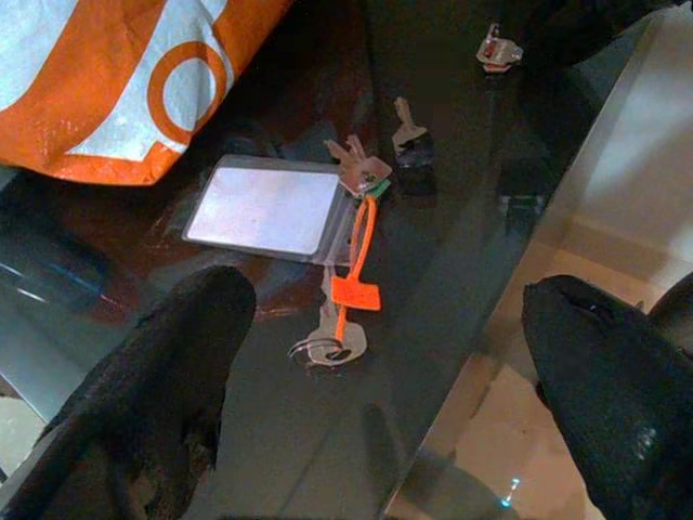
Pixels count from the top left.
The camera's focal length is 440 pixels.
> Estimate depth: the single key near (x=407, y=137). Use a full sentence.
Along the camera's viewing axis, the single key near (x=407, y=137) is 25.1 cm out.
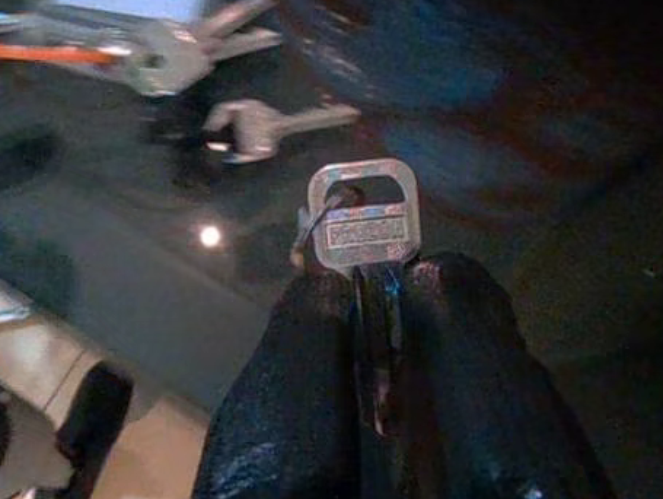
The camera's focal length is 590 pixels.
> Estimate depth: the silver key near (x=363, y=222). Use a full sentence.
Along the camera's viewing axis, the silver key near (x=363, y=222) is 9.9 cm out.
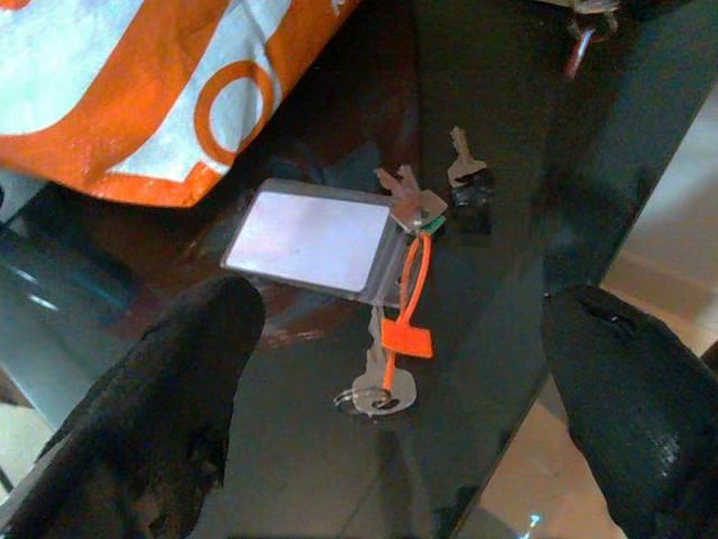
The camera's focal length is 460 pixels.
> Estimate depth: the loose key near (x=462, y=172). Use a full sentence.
Along the camera's viewing axis, the loose key near (x=462, y=172) is 24.4 cm out.
